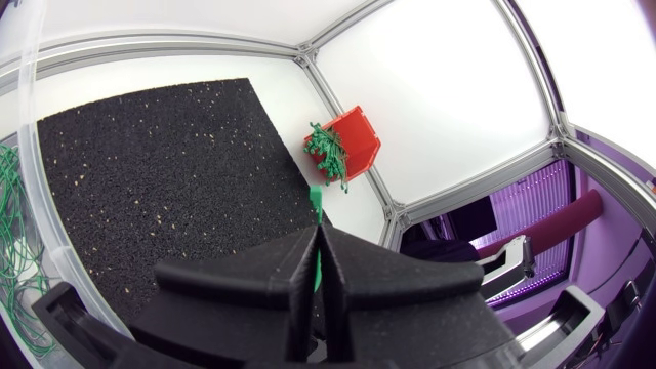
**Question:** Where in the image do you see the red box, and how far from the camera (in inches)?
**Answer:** (361, 135), 27.3 inches

